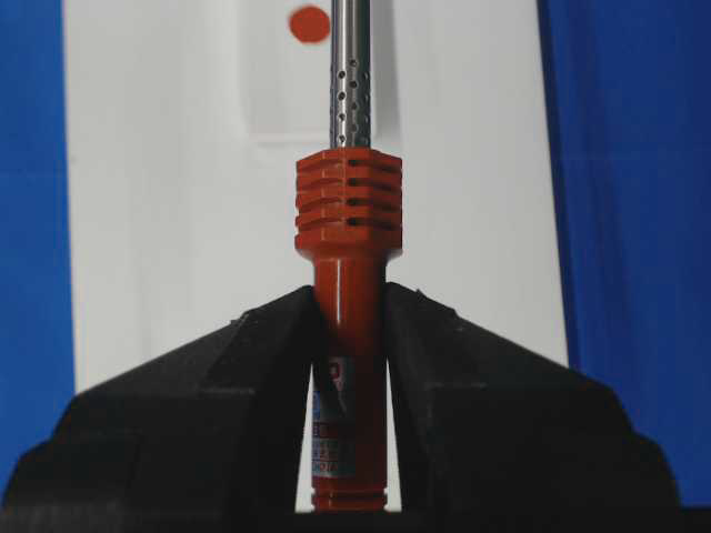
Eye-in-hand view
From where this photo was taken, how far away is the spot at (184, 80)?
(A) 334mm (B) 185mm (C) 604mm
A
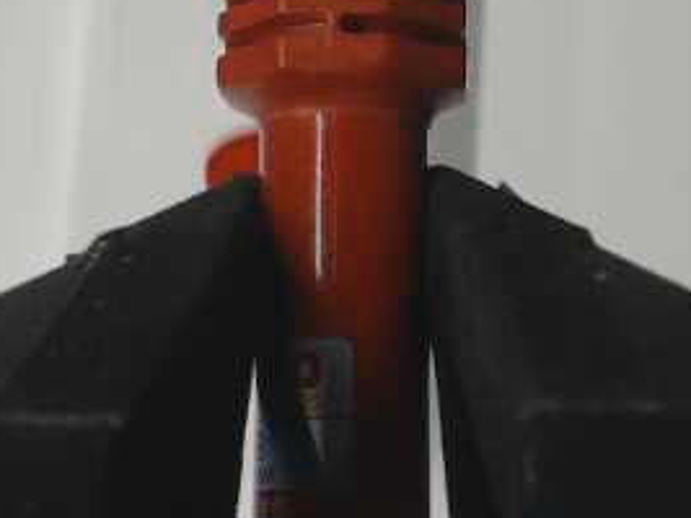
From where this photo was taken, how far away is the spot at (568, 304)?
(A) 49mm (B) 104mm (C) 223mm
B
